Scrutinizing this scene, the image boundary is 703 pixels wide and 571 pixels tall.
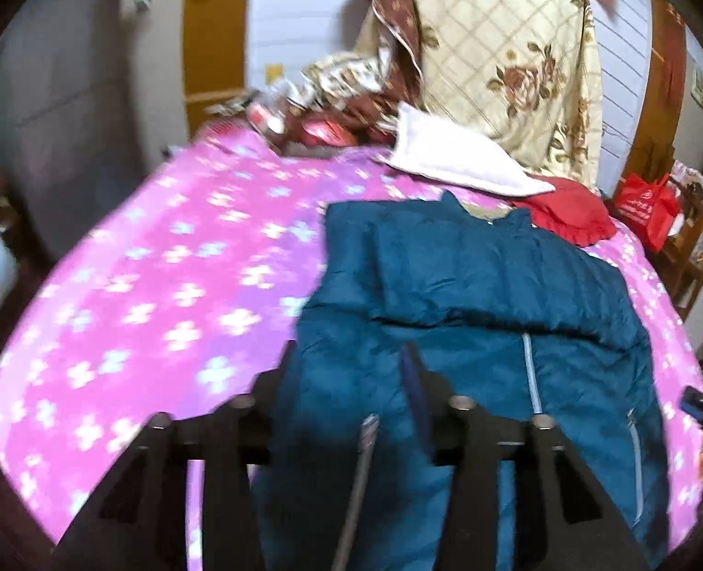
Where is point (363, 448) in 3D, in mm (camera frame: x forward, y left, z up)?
(197, -10, -128)

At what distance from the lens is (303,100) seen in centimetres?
71.7

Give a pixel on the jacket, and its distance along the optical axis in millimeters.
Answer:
(482, 294), 274 millimeters

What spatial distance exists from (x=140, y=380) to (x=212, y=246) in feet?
0.755

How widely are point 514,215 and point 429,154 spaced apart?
0.264 metres

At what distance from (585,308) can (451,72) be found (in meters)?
0.868

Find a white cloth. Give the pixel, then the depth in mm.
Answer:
(450, 157), 607 mm

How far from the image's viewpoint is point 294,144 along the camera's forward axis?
0.754 m

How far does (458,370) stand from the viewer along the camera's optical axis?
24.6cm

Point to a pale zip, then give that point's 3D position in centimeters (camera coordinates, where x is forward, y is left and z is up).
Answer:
(533,377), at (25.1, -19.8, -10.1)

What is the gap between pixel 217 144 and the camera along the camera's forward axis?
2.177 ft

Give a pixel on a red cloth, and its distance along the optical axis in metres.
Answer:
[569, 212], 0.520 metres

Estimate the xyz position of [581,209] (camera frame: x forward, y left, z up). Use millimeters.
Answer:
(530, -591, 192)

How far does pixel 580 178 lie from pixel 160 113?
185.9cm

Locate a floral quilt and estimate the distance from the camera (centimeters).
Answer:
(514, 69), 61.5 centimeters

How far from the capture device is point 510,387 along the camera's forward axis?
23.6 cm

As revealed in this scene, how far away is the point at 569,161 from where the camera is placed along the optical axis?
713mm

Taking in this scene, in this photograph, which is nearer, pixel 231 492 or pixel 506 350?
pixel 231 492

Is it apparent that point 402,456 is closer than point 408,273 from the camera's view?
Yes

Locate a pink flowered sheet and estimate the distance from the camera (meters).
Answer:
(160, 276), 0.337 meters

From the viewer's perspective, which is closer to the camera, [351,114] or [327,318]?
[327,318]

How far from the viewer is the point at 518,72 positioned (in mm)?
614

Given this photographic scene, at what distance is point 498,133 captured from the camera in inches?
30.46
